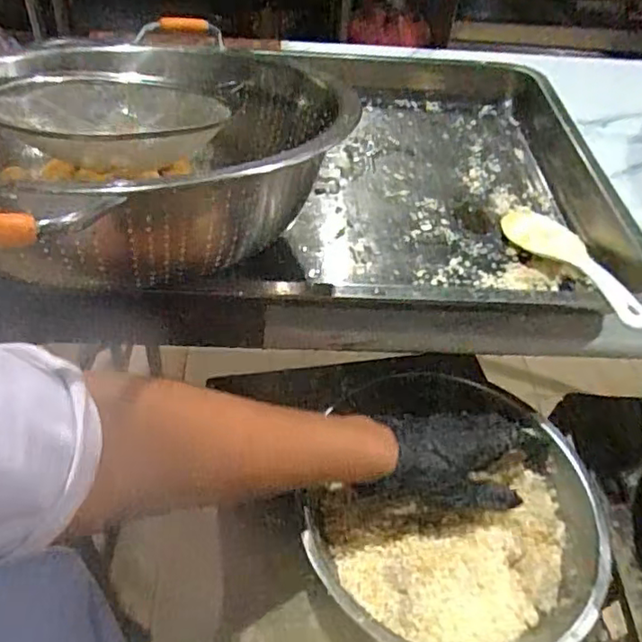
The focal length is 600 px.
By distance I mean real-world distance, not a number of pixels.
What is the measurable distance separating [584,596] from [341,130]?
1.262ft

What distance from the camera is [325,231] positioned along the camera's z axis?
1.783ft

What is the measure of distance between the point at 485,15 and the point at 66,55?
196.7 cm

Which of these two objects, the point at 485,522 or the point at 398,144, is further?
the point at 398,144

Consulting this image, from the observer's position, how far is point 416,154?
2.124 feet

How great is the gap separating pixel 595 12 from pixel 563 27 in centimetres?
11.5

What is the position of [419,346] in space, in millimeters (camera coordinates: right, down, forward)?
(80, 20, 493)

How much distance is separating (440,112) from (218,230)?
43.6 centimetres

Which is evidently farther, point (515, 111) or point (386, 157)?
point (515, 111)

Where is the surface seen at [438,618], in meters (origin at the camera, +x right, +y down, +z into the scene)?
(0.085, 0.217, 0.456)

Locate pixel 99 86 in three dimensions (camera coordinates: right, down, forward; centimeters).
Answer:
(-21.8, -23.1, 56.6)

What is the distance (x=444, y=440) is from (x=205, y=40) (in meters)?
0.455

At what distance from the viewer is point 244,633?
46.7cm

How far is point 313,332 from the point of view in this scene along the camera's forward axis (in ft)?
1.558

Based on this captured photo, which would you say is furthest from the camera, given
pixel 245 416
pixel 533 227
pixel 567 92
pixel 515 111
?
pixel 567 92

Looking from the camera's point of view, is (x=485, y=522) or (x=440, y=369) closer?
(x=485, y=522)

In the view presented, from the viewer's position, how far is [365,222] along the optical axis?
566mm

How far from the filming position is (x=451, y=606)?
0.460 metres

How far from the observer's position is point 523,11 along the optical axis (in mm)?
2088

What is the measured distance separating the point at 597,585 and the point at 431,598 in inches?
4.72

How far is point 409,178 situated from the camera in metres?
0.624

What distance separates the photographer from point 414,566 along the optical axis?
1.548 ft

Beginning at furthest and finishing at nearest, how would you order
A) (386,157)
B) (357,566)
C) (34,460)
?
(386,157)
(357,566)
(34,460)
